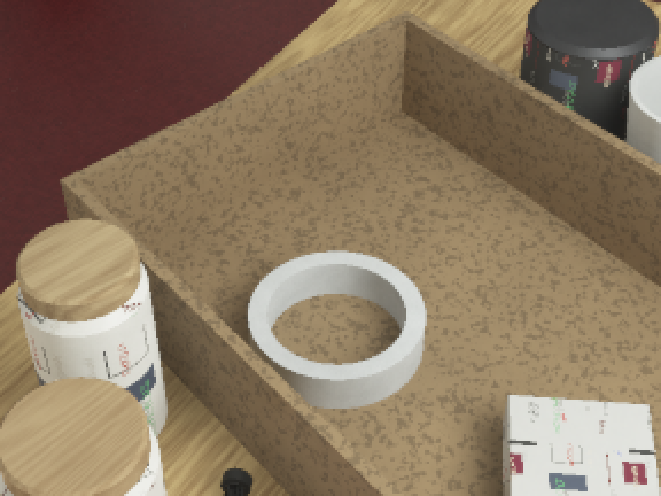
| point column 136, row 120 camera depth | 213 cm. |
| the box at pixel column 581, row 487 camera depth | 57 cm. |
| point column 138, row 182 camera depth | 70 cm. |
| point column 604, row 393 camera depth | 65 cm. |
| point column 127, row 288 camera depth | 55 cm. |
| point column 49, row 292 camera depth | 54 cm. |
